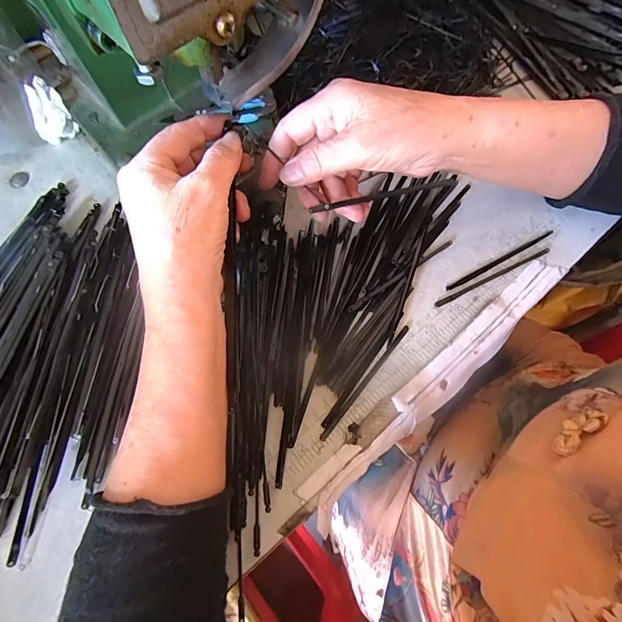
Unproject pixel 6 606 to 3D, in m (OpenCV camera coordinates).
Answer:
(-0.181, 0.175, 0.212)

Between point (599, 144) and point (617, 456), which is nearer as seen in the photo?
point (617, 456)

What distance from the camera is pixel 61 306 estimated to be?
0.852 feet

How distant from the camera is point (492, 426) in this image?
31.1 centimetres

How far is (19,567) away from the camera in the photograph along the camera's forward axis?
217mm

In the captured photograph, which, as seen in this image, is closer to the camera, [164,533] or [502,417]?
[164,533]

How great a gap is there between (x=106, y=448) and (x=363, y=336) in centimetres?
19.0

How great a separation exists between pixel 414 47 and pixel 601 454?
35.3cm

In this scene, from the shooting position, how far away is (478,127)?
214 millimetres

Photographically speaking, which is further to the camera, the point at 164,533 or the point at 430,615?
the point at 430,615

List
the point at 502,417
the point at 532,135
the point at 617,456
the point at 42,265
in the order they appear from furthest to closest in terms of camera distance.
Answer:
the point at 502,417
the point at 42,265
the point at 532,135
the point at 617,456

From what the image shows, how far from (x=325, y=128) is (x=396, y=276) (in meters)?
0.115

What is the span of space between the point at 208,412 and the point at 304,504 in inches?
3.82

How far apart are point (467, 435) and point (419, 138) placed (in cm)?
24.9

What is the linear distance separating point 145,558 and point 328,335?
0.162m

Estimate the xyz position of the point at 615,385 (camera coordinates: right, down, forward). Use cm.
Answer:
(18.6, 4.5, 21.8)

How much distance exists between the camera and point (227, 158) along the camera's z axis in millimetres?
214

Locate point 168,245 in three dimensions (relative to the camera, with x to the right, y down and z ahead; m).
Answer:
(-0.071, -0.033, 0.178)

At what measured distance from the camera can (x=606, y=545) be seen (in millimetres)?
157

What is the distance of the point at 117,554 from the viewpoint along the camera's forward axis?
146 millimetres

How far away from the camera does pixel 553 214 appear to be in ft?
0.943

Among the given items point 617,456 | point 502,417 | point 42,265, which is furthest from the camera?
point 502,417

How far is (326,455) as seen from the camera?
0.236 meters
